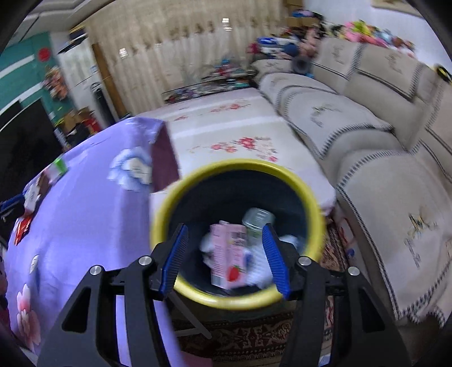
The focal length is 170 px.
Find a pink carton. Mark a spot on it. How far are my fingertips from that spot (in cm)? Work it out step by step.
Where the fingertips would meet: at (225, 232), depth ≈ 12.9 cm
Pink carton: at (228, 237), depth ≈ 29.1 cm
Ahead = object depth − fingertip depth = 29.1 − 12.9 = 16.2 cm
Right of the fingertips ≈ 0.6 cm
Down from the fingertips ≈ 5.4 cm
Distance = √(ahead² + right² + down²) = √(16.2² + 0.6² + 5.4²) = 17.1 cm
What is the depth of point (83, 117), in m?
1.618
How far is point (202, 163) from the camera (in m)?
1.082
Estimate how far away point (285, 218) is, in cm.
28.7
